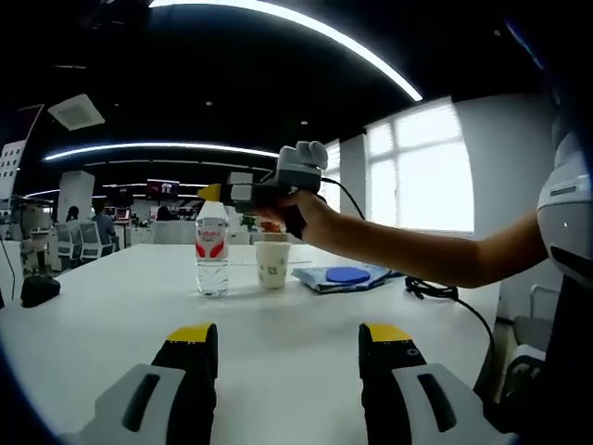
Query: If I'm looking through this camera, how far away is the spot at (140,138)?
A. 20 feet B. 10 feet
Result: B. 10 feet
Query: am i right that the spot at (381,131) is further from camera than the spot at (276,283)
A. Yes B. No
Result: A. Yes
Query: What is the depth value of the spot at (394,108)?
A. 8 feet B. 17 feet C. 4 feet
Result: A. 8 feet
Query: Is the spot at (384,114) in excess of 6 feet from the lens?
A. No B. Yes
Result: B. Yes
